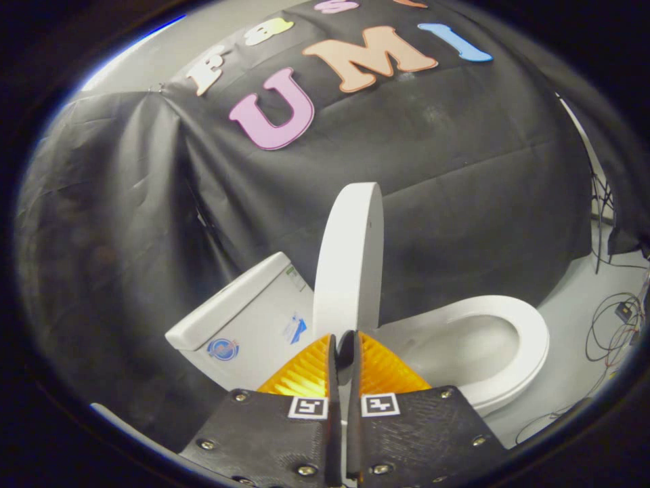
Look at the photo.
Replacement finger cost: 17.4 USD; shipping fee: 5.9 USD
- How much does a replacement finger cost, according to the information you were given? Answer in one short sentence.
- A replacement finger costs 17.4 USD.
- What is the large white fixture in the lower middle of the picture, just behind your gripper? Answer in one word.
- Toilet
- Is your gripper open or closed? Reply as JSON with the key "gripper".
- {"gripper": "closed"}
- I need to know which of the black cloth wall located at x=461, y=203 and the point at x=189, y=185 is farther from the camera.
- the point at x=189, y=185
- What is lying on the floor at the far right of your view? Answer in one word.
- Cables
